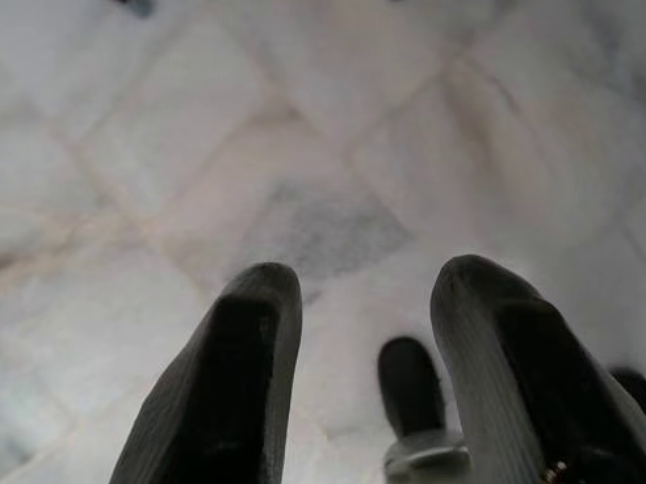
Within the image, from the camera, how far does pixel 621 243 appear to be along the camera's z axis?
64.0 centimetres

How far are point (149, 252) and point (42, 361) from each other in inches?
8.08

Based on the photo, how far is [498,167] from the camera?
0.67 m

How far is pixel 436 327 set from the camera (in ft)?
0.33

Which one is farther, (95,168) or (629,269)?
(95,168)

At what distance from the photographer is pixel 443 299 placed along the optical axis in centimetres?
9.8

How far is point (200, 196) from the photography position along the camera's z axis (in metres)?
0.70

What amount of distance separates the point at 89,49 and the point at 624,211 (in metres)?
0.78

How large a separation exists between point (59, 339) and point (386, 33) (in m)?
0.60

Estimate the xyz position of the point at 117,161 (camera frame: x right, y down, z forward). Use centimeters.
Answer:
(-28.3, -11.1, 73.0)

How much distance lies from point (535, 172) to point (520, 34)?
0.657 ft

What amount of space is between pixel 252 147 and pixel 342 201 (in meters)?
0.14

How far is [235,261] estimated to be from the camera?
0.69m

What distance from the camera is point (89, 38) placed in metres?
0.80

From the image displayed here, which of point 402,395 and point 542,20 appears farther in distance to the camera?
point 542,20

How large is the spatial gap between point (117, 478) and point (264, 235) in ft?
2.06

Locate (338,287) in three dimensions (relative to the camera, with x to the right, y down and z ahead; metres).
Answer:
(0.020, 0.058, 0.669)

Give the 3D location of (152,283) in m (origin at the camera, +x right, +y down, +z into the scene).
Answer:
(-0.224, 0.055, 0.699)

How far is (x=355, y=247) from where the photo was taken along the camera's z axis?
2.202 ft

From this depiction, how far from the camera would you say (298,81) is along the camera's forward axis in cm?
70.5

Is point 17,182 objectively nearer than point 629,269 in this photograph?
No
